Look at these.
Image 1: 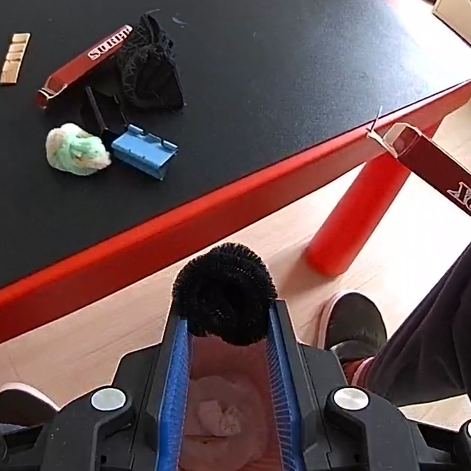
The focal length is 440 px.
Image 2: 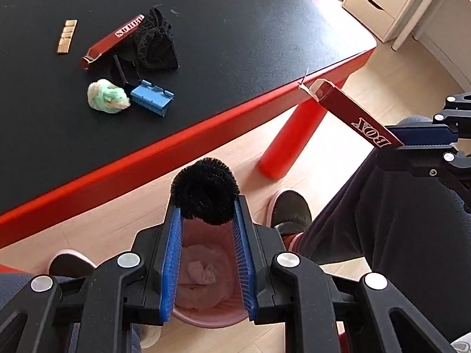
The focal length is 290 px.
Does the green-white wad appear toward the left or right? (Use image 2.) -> Left.
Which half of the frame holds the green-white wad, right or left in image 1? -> Left.
